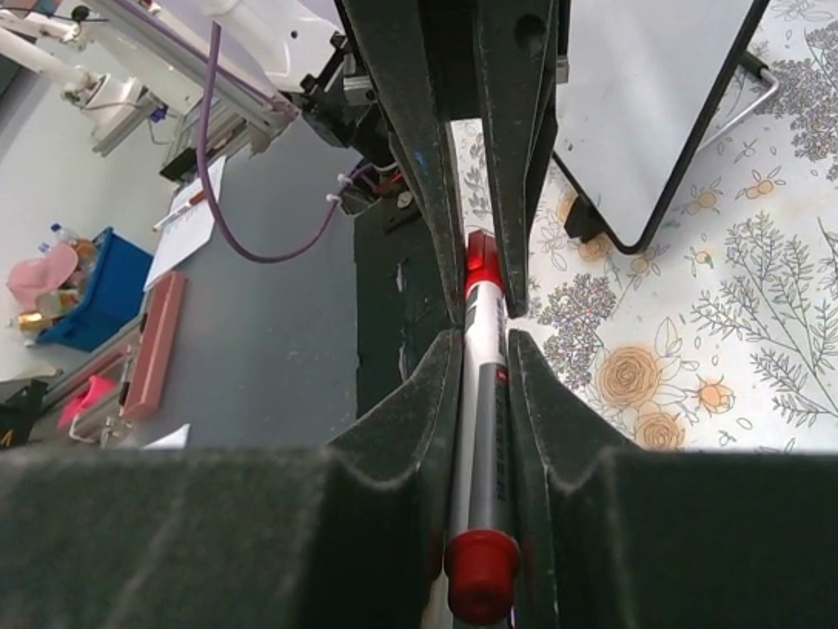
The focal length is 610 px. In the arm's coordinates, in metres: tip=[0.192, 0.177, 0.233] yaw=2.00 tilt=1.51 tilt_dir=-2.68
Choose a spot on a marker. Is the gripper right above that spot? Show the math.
Marker: pixel (481, 552)
Spot straight below the gripper: (487, 343)
Error right in the picture: about 0.025 m
Error up in the picture: about -0.056 m
Picture right, in the arm's axes = (cos(yaw), sin(yaw)) = (cos(2.00), sin(2.00)) = (-0.416, 0.909)
Picture up, in the arm's axes = (-sin(yaw), cos(yaw)) = (-0.909, -0.416)
Move = error right * picture right + error up * picture up = 0.025 * (-0.416, 0.909) + (-0.056) * (-0.909, -0.416) = (0.041, 0.046) m
New position = tip + move = (0.192, 0.177) + (0.041, 0.046) = (0.233, 0.223) m
Distance to move = sqrt(0.041^2 + 0.046^2) = 0.062 m
Lined up (within 0.02 m)? 0.062 >= 0.02, so no
